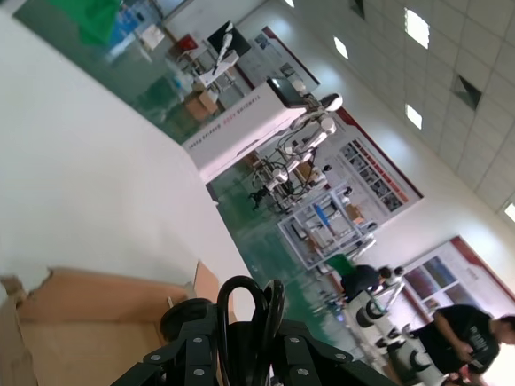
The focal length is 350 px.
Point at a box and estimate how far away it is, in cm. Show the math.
Location: (199, 105)
Edge pixels: (189, 113), (209, 97)
Apparent size = sqrt((209 - 189)^2 + (113 - 97)^2) = 26 px
Actual size: about 37.4 cm
Depth = focal length * actual size / apparent size = 350 * 37.4 / 26 = 503.5 cm
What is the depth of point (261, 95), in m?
2.188
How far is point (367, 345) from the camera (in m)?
1.661
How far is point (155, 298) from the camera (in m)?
0.328
